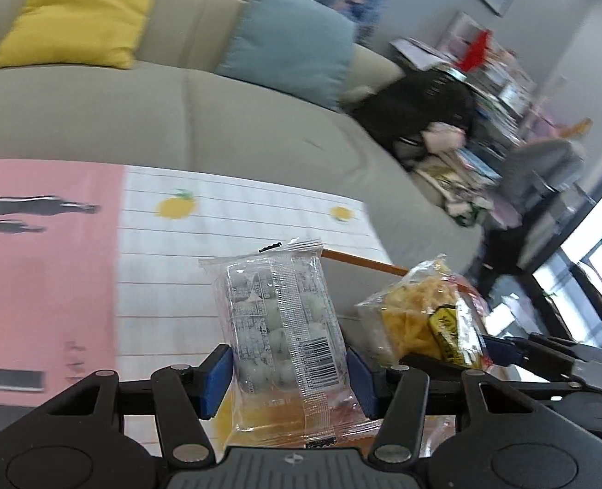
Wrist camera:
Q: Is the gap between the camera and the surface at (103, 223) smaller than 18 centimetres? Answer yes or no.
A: No.
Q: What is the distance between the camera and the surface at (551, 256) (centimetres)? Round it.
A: 188 centimetres.
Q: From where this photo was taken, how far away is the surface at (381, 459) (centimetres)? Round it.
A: 6 centimetres.
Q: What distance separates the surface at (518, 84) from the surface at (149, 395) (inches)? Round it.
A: 85 inches.
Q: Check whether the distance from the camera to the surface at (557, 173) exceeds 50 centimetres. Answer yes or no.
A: Yes.
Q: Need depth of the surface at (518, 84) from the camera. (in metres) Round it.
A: 1.53 metres.
